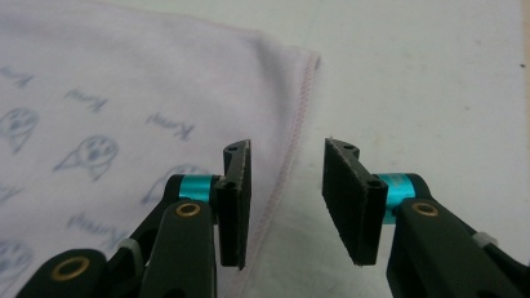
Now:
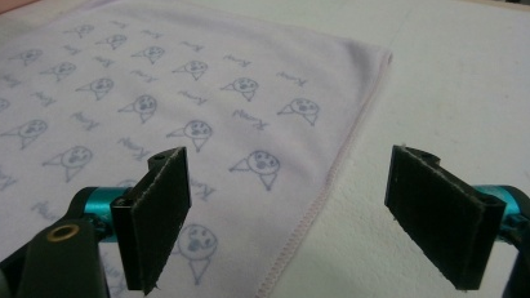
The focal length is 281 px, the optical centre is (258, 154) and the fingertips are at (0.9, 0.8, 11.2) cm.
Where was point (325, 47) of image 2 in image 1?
[223, 51]
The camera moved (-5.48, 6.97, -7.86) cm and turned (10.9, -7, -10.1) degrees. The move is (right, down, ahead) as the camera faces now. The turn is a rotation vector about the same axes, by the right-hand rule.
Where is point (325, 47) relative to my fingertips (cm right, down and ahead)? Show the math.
Match in image 1: (223, 51)
Lens distortion: small
With the camera's turn undone = (223, 51) rotated by (-10.9, 7, 10.1) degrees = (271, 107)
Disparity in y = 107 - 47 = 60 px
Pixels from centre = 107 - 154 = -47 px
Depth = (focal length · move down - pixels from centre · move ahead) / disparity = (281 · 6.97 - (-47) · (-7.86)) / 60 = (1958.57 - 369.42) / 60 = 1589.15 / 60 = 26.5 cm
Right of the camera = (x - centre x) · depth / focal length = (325 - 258) · 26.5 / 281 = 6.3 cm
Down from the camera = (y - centre y) · depth / focal length = (47 - 154) · 26.5 / 281 = -10.1 cm
From the fingertips = (right, down, depth) - fingertips = (6.3, -10.1, 26.5) - (0.9, 0.8, 11.2) = (5.4, -10.9, 15.3) cm
Between the fingers? no
